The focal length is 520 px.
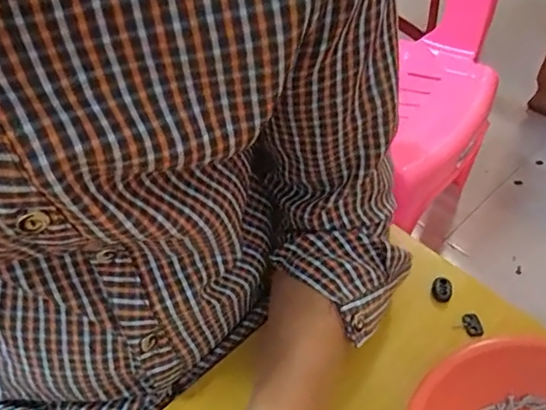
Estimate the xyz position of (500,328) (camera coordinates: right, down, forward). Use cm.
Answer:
(16.8, 9.1, 38.0)

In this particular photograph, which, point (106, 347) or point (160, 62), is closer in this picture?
point (160, 62)

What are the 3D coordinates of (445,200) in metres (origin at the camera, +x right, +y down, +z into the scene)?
(0.373, -0.010, 1.115)

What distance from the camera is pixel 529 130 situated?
1.218 meters

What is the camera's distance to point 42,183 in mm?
194

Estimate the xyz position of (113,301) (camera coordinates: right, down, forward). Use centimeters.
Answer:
(-9.4, 5.7, 30.3)

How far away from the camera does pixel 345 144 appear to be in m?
0.304

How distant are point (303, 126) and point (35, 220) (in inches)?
5.78

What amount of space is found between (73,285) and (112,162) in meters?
0.122

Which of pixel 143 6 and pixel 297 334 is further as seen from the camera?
pixel 297 334

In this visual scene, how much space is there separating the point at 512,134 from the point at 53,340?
1190mm

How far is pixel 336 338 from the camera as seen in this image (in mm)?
308

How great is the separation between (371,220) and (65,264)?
0.644 ft

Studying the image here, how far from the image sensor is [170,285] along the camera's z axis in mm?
311

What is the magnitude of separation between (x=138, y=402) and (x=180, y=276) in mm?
110

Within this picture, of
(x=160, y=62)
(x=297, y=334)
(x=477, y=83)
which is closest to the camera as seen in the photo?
(x=160, y=62)

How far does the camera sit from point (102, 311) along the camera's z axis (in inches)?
11.85

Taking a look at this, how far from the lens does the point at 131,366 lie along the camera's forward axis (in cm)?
32.6

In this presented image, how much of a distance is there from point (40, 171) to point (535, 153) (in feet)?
3.939

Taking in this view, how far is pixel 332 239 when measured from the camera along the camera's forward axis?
33.7 cm

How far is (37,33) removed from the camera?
0.595 feet

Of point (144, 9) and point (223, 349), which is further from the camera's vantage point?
point (223, 349)

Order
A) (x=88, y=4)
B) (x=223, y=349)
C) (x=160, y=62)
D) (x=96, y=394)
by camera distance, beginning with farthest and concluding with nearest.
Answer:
(x=223, y=349), (x=96, y=394), (x=160, y=62), (x=88, y=4)
